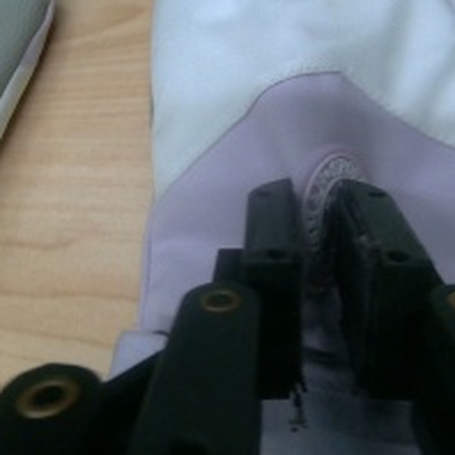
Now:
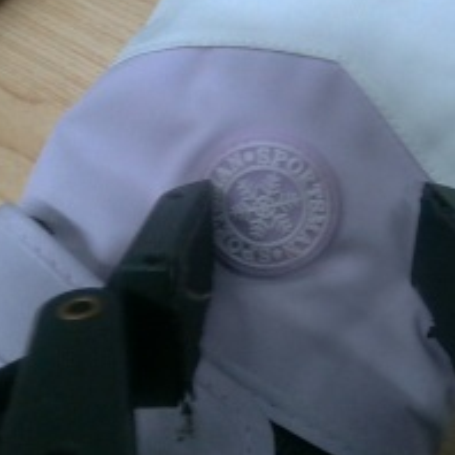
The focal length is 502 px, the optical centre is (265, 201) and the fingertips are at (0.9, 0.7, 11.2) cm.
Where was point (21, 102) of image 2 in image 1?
[54, 250]
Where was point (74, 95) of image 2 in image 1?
[100, 221]
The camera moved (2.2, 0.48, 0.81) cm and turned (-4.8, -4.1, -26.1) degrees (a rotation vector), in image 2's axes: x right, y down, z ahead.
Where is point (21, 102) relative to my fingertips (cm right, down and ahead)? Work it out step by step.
Same point in image 1: (54, 250)
Lens distortion: small
Without the rotation = (54, 250) rotated by (4.8, 4.1, 26.1) degrees = (103, 121)
Shift in x = 103 - 21 = 82 px
Pixels from centre = 103 - 265 = -162 px
Depth = (focal length × move right - pixels from centre × move ahead) / shift = (502 × 2.2 - (-162) × 0.81) / 82 = (1104.4 - (-131.22)) / 82 = 1235.62 / 82 = 15.1 cm
Right of the camera = (x - centre x) × depth / focal length = (21 - 265) × 15.1 / 502 = -7.3 cm
Down from the camera = (y - centre y) × depth / focal length = (102 - 201) × 15.1 / 502 = -3.0 cm
Offset = (right, down, depth) - fingertips = (-7.3, -3.0, 15.1) - (0.9, 0.7, 11.2) = (-8.2, -3.7, 3.9) cm
Would the fingertips close on that exact spot? no
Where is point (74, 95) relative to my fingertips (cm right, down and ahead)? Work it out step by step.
Same point in image 1: (100, 221)
Lens distortion: small
Without the rotation = (100, 221) rotated by (4.8, 4.1, 26.1) degrees = (154, 115)
Shift in x = 154 - 74 = 80 px
Pixels from centre = 154 - 265 = -111 px
Depth = (focal length × move right - pixels from centre × move ahead) / shift = (502 × 2.2 - (-111) × 0.81) / 80 = (1104.4 - (-89.91)) / 80 = 1194.31 / 80 = 14.9 cm
Right of the camera = (x - centre x) × depth / focal length = (74 - 265) × 14.9 / 502 = -5.7 cm
Down from the camera = (y - centre y) × depth / focal length = (95 - 201) × 14.9 / 502 = -3.1 cm
Offset = (right, down, depth) - fingertips = (-5.7, -3.1, 14.9) - (0.9, 0.7, 11.2) = (-6.6, -3.8, 3.7) cm
Would the fingertips close on that exact spot? no
